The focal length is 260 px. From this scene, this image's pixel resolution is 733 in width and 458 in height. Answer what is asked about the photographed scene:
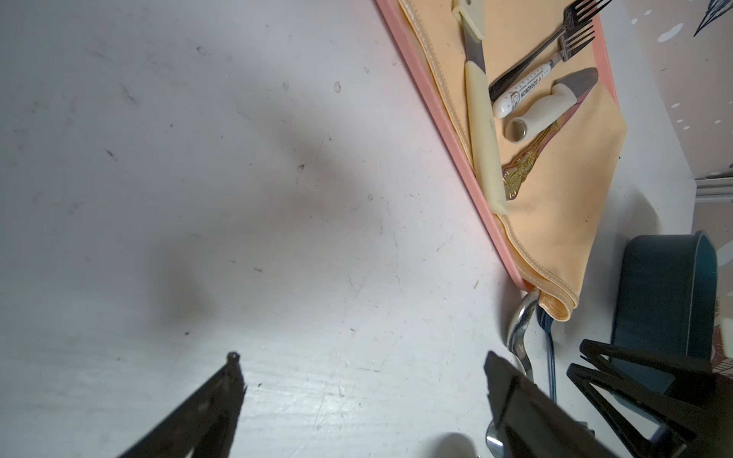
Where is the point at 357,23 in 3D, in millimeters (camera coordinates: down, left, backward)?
(-108, 4, -147)

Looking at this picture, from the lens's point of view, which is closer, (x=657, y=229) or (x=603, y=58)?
(x=603, y=58)

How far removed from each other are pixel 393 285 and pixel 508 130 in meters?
0.148

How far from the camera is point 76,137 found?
92 millimetres

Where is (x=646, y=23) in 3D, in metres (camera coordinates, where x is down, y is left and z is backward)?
(-0.291, -0.435, -0.395)

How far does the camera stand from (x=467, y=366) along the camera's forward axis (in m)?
0.203

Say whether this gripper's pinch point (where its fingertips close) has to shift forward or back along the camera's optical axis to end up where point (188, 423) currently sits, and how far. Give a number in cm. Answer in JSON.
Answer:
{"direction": "back", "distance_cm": 2.7}

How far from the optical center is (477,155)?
0.184m

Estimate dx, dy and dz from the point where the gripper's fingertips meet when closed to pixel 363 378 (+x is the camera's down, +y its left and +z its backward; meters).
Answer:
(0.036, 0.001, -0.059)

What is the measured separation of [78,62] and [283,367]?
5.62 inches

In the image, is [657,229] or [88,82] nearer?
[88,82]

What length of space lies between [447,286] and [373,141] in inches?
4.36

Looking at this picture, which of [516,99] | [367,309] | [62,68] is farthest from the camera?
[516,99]

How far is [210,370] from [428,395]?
0.142 metres

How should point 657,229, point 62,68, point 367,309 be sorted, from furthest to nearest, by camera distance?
point 657,229 → point 367,309 → point 62,68

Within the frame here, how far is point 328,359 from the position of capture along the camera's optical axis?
143mm

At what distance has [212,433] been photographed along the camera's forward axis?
0.082m

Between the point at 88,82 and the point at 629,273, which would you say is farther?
the point at 629,273

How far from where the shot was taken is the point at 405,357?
0.170 meters

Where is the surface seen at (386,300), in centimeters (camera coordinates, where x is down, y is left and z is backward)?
(4.5, -1.3, -16.2)

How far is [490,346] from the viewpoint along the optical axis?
0.216 m

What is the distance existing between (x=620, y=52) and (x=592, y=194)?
0.233 metres

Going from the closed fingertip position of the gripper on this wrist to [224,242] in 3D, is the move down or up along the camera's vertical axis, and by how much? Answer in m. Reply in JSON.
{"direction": "up", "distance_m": 0.043}

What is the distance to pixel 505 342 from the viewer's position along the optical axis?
0.745 ft

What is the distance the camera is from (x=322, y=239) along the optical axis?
0.140m

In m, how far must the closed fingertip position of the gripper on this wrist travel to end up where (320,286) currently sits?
0.054

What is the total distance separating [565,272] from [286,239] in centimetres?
23.7
